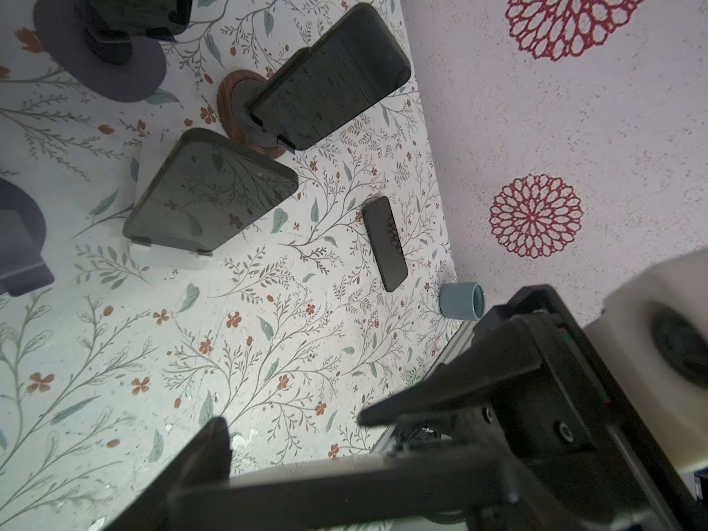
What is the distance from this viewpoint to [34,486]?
20.0cm

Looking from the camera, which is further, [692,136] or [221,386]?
[692,136]

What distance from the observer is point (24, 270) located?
17.8 cm

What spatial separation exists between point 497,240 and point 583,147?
0.23m

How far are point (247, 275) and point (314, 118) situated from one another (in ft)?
0.56

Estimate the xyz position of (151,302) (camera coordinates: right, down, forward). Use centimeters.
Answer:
(-17.9, 3.0, 25.8)

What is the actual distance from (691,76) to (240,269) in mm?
704

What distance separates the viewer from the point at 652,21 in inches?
18.28

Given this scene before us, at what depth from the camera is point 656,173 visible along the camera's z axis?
1.714 feet

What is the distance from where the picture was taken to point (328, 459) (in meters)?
0.40

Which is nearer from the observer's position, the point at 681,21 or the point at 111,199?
the point at 111,199

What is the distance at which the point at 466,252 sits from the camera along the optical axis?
76.0 centimetres

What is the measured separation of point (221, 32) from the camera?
318 millimetres

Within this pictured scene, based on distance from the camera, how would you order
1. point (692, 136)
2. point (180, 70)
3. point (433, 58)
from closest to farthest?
point (180, 70)
point (692, 136)
point (433, 58)

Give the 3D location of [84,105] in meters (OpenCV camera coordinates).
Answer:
(-0.215, -0.120, 0.230)

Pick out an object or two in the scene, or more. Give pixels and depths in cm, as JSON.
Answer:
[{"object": "blue cup", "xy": [458, 301], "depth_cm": 62.7}]

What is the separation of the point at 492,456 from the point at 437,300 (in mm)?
603

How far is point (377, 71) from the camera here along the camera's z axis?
0.24m
